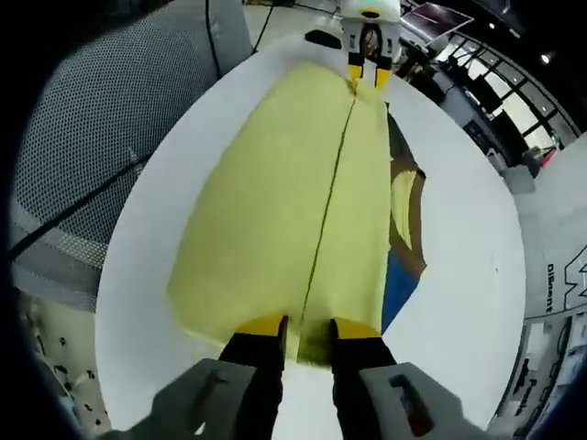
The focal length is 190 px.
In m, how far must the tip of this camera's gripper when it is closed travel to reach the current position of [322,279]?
0.021

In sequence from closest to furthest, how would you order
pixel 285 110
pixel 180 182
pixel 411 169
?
pixel 180 182
pixel 285 110
pixel 411 169

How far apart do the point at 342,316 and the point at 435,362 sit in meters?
0.164

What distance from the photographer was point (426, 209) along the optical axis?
0.203m

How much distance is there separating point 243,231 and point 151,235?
0.074 metres

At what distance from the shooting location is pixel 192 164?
5.36 inches

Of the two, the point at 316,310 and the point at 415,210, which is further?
the point at 415,210

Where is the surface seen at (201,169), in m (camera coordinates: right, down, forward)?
(-0.085, -0.050, 0.138)

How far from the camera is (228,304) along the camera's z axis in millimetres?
107

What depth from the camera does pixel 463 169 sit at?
29.8 cm

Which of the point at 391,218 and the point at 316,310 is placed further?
the point at 391,218

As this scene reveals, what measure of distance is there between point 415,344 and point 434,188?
20.2 cm

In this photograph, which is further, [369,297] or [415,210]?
[415,210]

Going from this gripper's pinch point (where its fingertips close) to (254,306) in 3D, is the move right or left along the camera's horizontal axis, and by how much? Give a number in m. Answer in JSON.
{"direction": "left", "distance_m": 0.043}

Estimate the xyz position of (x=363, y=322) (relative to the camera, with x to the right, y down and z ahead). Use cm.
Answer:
(4.6, 7.2, 13.4)

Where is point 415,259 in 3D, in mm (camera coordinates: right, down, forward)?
(110, 31, 171)

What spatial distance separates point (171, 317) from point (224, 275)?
53 mm

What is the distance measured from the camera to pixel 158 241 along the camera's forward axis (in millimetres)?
112

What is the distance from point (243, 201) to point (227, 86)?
6.62 inches

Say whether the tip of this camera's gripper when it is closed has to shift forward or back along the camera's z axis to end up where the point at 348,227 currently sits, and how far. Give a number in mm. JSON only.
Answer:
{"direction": "forward", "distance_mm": 30}

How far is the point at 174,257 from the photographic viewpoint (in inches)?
4.45

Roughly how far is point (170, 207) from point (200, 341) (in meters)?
0.100

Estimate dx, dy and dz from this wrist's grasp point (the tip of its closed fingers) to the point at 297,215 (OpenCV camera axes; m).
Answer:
(-0.017, -0.065, 0.018)

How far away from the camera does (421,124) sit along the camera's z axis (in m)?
0.284

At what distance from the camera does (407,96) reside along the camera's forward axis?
32.2cm

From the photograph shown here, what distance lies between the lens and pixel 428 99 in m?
0.387

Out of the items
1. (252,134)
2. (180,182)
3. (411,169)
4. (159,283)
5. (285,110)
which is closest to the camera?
(159,283)
